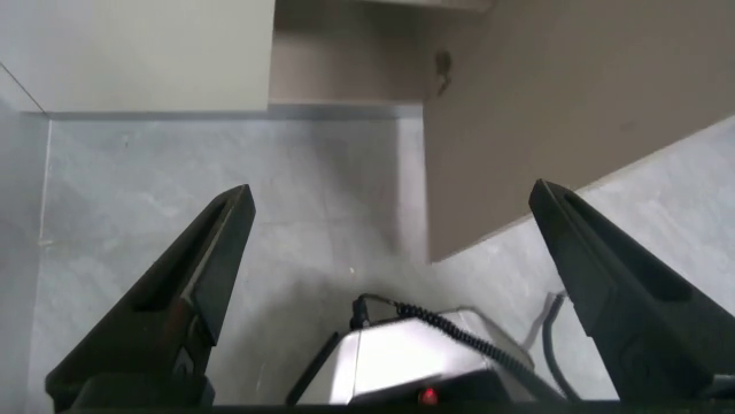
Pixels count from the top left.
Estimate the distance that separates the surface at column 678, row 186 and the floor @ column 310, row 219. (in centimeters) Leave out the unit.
119.0
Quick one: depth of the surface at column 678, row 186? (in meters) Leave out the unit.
1.206
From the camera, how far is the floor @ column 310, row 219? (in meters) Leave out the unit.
0.843
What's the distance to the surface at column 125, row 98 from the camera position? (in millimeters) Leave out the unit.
619
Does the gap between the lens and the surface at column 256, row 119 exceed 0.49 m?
yes
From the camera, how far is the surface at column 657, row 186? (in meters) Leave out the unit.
1.183
